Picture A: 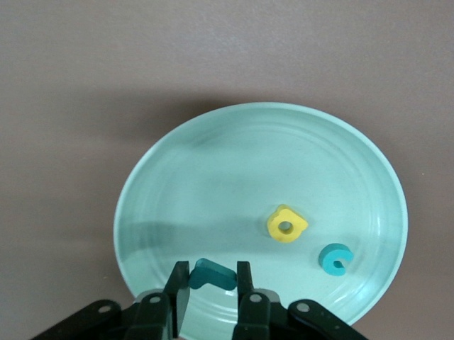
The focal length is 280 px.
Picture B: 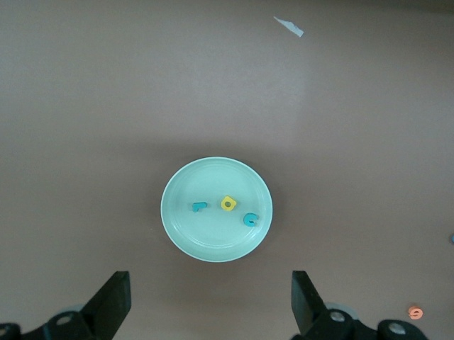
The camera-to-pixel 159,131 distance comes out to 481 mm.
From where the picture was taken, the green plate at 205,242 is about 522 mm away.
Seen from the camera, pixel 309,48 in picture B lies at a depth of 452 mm.
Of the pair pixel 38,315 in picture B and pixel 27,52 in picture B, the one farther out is pixel 38,315 in picture B.
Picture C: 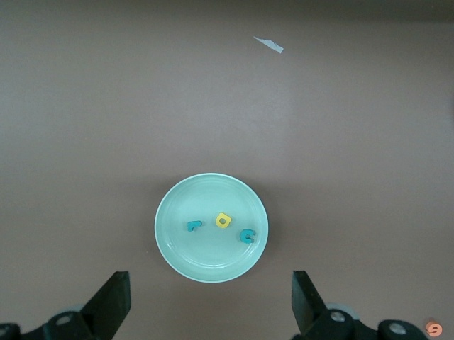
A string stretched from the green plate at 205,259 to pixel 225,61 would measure 355 mm.
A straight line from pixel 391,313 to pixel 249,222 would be 325 mm long.
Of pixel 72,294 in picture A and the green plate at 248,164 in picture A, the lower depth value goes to the green plate at 248,164 in picture A.
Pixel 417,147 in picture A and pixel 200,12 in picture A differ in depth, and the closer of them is pixel 200,12 in picture A.
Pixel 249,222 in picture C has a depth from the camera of 497 mm.
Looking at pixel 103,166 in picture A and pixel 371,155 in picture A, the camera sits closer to pixel 371,155 in picture A.
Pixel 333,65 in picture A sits 172 mm from the camera.
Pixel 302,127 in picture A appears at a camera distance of 174 mm.
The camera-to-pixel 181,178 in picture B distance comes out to 487 mm.
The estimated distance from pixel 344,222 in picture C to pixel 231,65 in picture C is 345 mm.
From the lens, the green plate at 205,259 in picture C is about 505 mm away.
